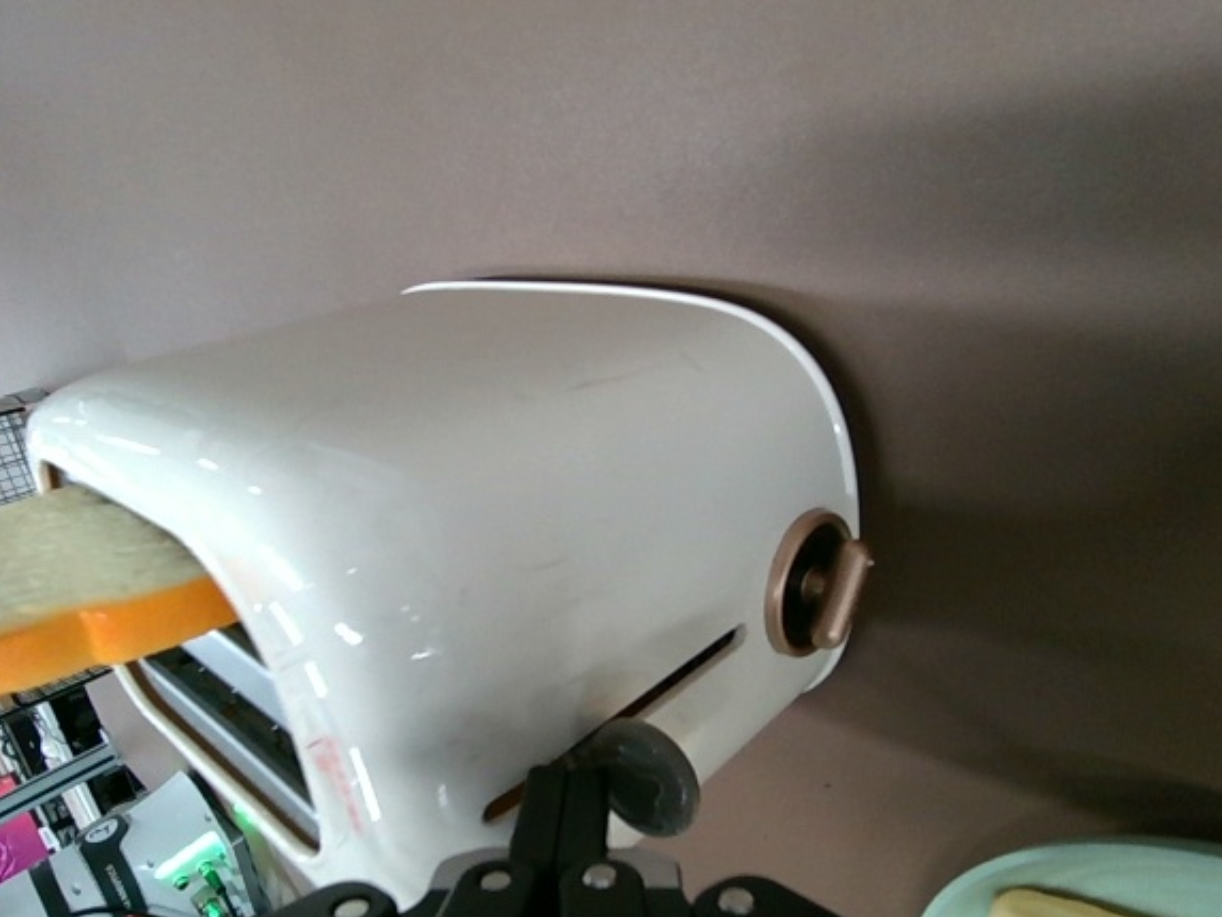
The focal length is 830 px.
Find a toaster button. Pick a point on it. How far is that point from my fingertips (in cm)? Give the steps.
Where the fingertips would meet: at (576, 796), depth ≈ 15.5 cm
Toaster button: at (640, 779), depth ≈ 15.1 cm
Ahead = object depth - fingertip depth = 15.1 - 15.5 = -0.4 cm
Right of the fingertips ≈ 1.2 cm
Down from the fingertips ≈ -0.4 cm
Total distance = sqrt(ahead^2 + right^2 + down^2) = sqrt((-0.4)^2 + 1.2^2 + (-0.4)^2) = 1.3 cm
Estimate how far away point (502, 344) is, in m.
0.206
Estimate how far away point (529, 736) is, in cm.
15.2
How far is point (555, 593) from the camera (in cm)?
15.6
